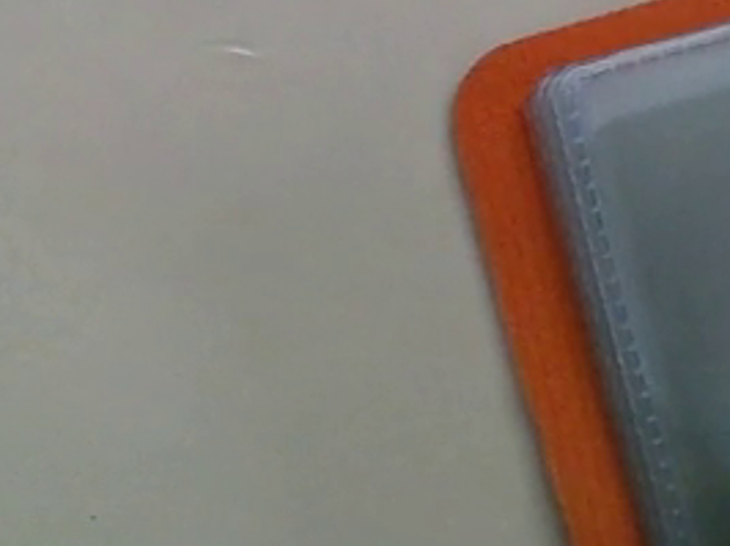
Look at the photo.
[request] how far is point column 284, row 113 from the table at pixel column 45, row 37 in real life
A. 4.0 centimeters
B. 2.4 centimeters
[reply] B. 2.4 centimeters
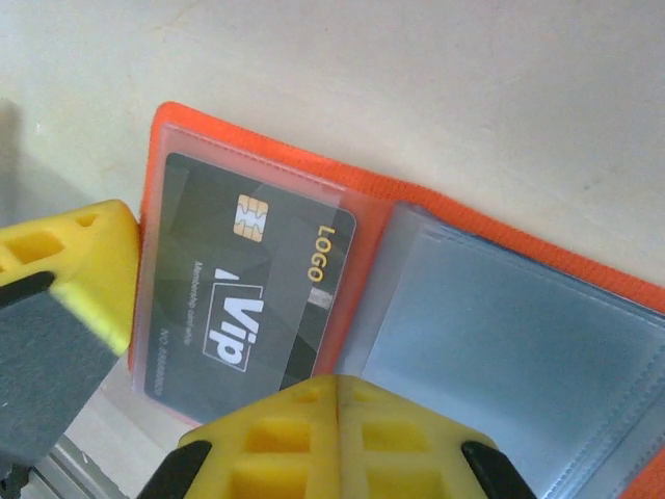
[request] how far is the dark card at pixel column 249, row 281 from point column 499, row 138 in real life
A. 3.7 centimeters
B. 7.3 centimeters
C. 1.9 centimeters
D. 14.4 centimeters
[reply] B. 7.3 centimeters
